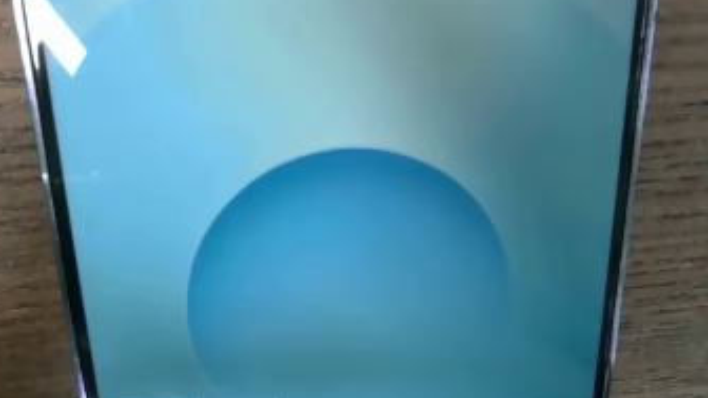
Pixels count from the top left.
Pixel <679, 382> has a depth from the camera of 10.6 centimeters.
In this image, the depth of pixel <348, 348> is roughly 9.3 centimeters.
From the viewpoint of this photo, pixel <574, 384> is 10.0 centimeters away.
